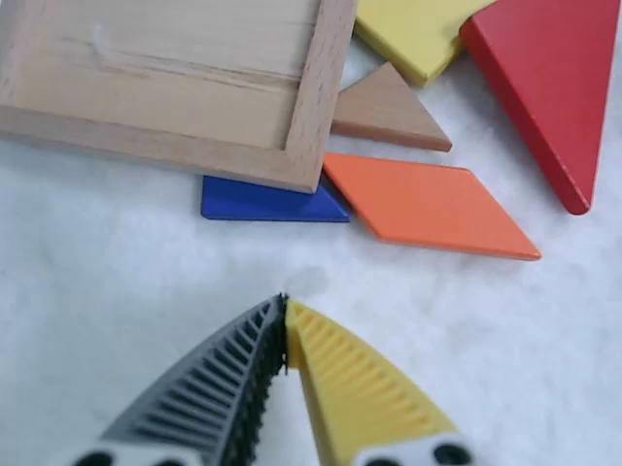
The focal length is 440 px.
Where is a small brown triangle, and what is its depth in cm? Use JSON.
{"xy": [379, 109], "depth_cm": 13.7}
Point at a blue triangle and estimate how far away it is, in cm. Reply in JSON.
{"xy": [229, 199], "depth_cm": 13.7}
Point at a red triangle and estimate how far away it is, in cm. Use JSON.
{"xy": [542, 53], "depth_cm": 13.0}
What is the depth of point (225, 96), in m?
0.140
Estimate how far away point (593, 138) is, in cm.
13.0
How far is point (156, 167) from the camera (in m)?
0.149
